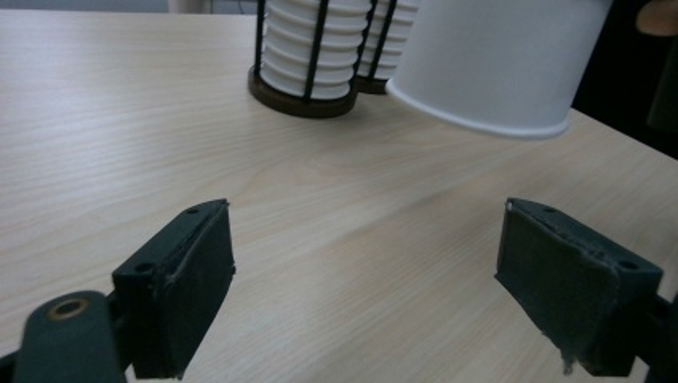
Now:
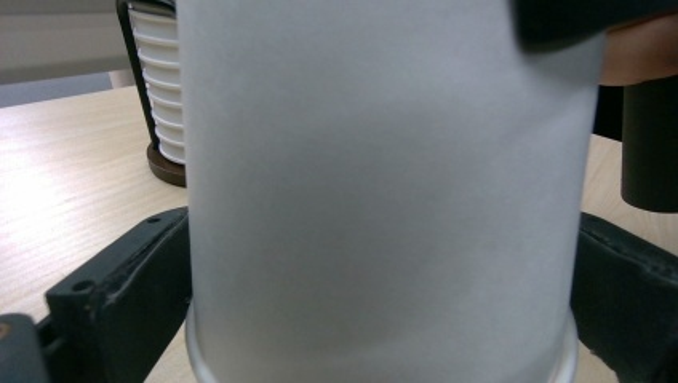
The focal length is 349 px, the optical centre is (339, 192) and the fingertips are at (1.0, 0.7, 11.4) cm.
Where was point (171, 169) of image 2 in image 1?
[274, 95]
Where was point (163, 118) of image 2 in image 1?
[279, 48]
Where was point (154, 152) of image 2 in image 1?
[255, 77]
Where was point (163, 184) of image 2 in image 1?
[262, 105]
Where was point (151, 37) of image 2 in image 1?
out of view
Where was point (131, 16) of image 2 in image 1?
out of view
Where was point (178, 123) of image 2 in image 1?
[294, 55]
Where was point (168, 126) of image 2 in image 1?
[281, 56]
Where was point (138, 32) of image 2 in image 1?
out of view
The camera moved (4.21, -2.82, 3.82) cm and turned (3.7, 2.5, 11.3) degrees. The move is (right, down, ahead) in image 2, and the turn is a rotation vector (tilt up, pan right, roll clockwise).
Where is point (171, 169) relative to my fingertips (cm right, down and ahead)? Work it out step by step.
Match in image 1: (274, 95)
Lens distortion: small
Without the rotation = (274, 95) rotated by (-3.7, -2.5, -11.3) degrees = (244, 134)
Disparity in x = 244 − 171 = 73 px
Pixels from centre = 244 − 339 = -95 px
Depth = (focal length × move right − pixels from centre × move ahead) / disparity = (349 × 4.21 − (-95) × 3.82) / 73 = (1469.29 − (-362.9)) / 73 = 1832.19 / 73 = 25.1 cm
Right of the camera = (x − centre x) × depth / focal length = (171 − 339) × 25.1 / 349 = -12.1 cm
Down from the camera = (y − centre y) × depth / focal length = (169 − 192) × 25.1 / 349 = -1.7 cm
Offset = (right, down, depth) − fingertips = (-12.1, -1.7, 25.1) − (1.0, 0.7, 11.4) = (-13.1, -2.4, 13.7) cm
Would closing now pinch that exact spot? no
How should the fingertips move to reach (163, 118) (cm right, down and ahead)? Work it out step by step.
Match in image 1: (279, 48)
Lens distortion: small
Without the rotation = (279, 48) rotated by (-3.7, -2.5, -11.3) degrees = (240, 88)
Disparity in x = 240 − 163 = 77 px
Pixels from centre = 240 − 339 = -99 px
Depth = (focal length × move right − pixels from centre × move ahead) / disparity = (349 × 4.21 − (-99) × 3.82) / 77 = (1469.29 − (-378.18)) / 77 = 1847.47 / 77 = 24.0 cm
Right of the camera = (x − centre x) × depth / focal length = (163 − 339) × 24.0 / 349 = -12.1 cm
Down from the camera = (y − centre y) × depth / focal length = (118 − 192) × 24.0 / 349 = -5.1 cm
Offset = (right, down, depth) − fingertips = (-12.1, -5.1, 24.0) − (1.0, 0.7, 11.4) = (-13.1, -5.8, 12.6) cm
Would closing now pinch that exact spot? no
